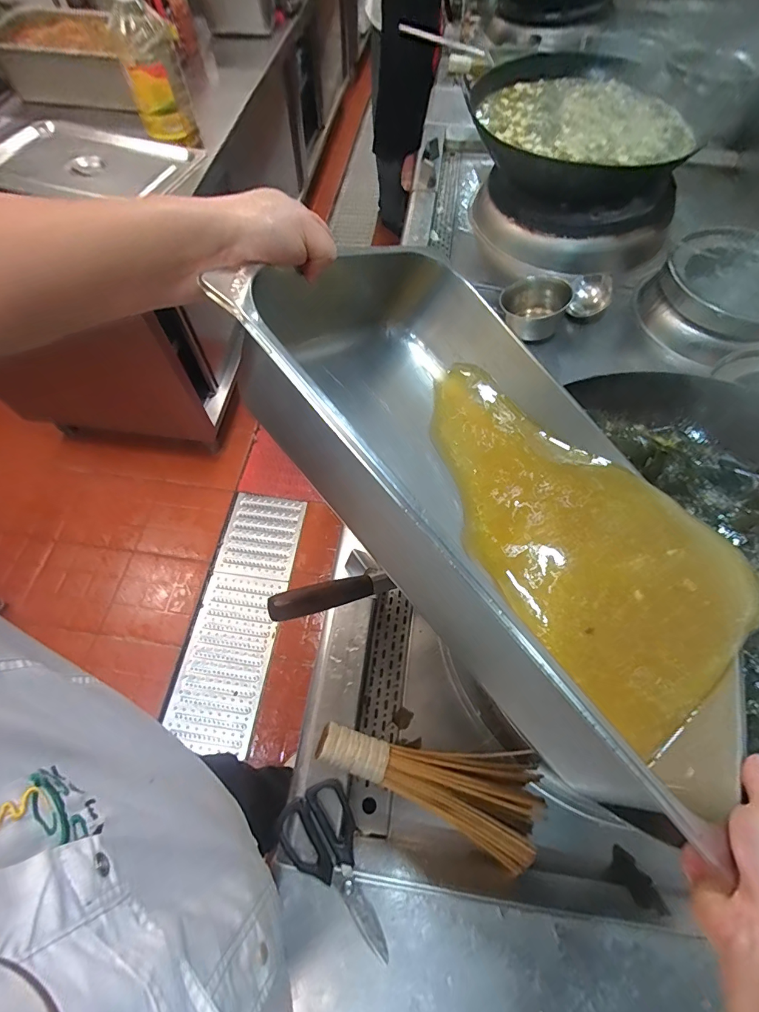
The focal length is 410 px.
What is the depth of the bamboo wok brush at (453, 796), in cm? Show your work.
Edge pixels: (323, 730), (535, 856)
Actual size across the line of sight ≈ 32.3 cm
Apparent size = √((535 − 323)² + (856 − 730)²) = 247 px
Distance from the camera = focal length × actual size ÷ apparent size = 410 × 32.3 ÷ 247 = 53.6 cm
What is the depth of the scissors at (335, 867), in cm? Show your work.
Edge pixels: (336, 779), (384, 964)
Actual size across the line of sight ≈ 23.5 cm
Apparent size = √((384 − 336)² + (964 − 779)²) = 191 px
Distance from the camera = focal length × actual size ÷ apparent size = 410 × 23.5 ÷ 191 = 50.4 cm
